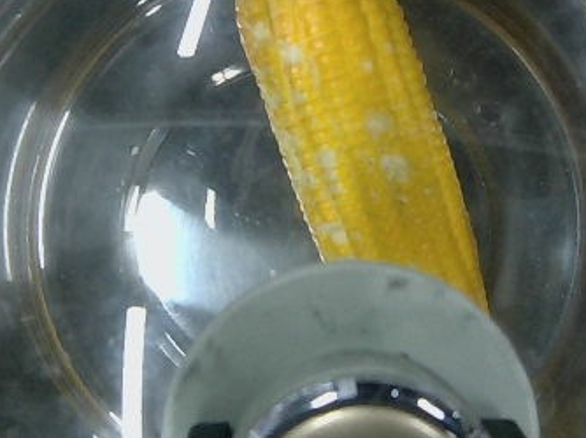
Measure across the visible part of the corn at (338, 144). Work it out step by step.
Physical size ≈ 4.6 cm
Endpoints: (284, 163), (433, 111)
Size in the image = sqrt((433 - 284)^2 + (163 - 111)^2) = 158 px
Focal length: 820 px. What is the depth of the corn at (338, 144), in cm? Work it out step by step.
Distance = focal length * physical size / size in the image = 820 * 4.6 / 158 = 23.9 cm
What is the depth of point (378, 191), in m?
0.229
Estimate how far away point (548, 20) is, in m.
0.216
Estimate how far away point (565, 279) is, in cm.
26.9
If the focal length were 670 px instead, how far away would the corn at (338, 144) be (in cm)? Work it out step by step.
Distance = focal length * physical size / size in the image = 670 * 4.6 / 158 = 19.5 cm
